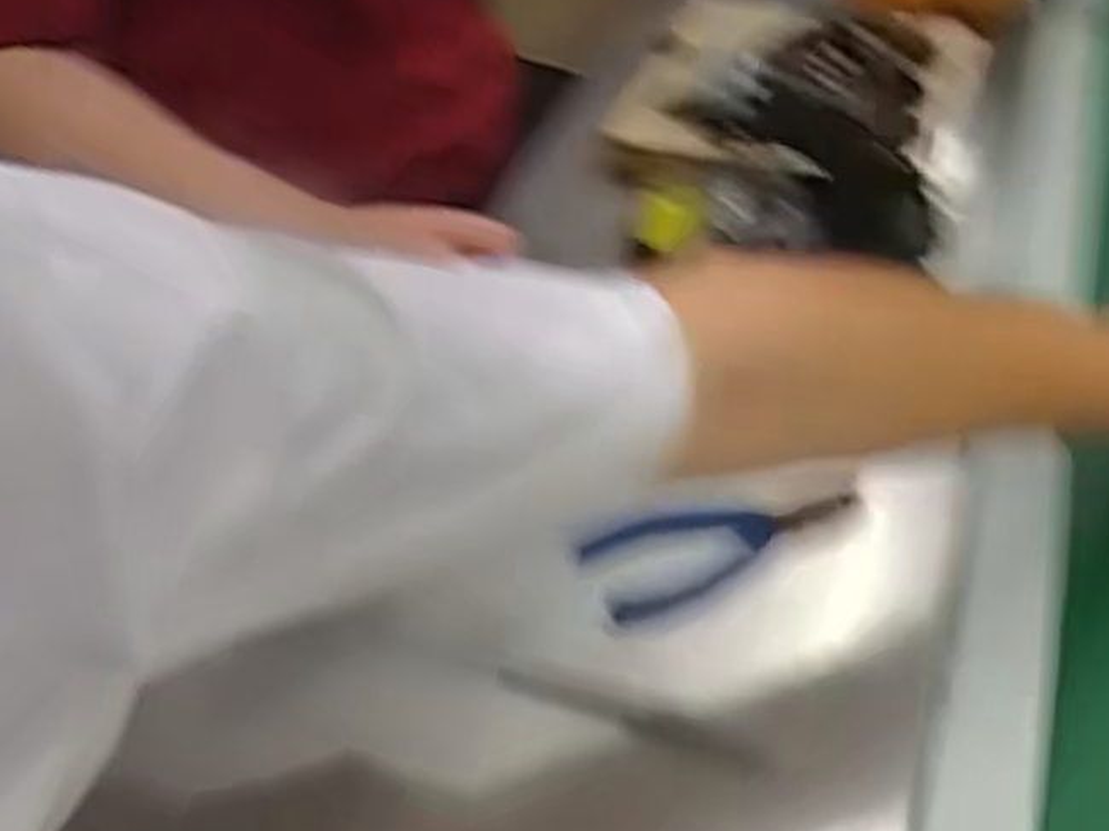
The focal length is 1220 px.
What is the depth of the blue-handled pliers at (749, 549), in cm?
53.9
